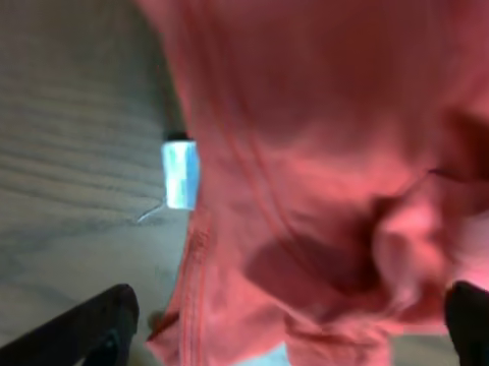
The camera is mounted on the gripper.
Query: does the gripper need to shift left to line up with the small white label at x=179, y=176
Answer yes or no.
Result: yes
Query: Straight-line distance, gripper fingertips to the wrinkled cloth at x=371, y=183, in m?
Result: 0.063 m
Query: From where this photo was taken, how far away is the small white label at x=179, y=176, in m?
Result: 0.149 m
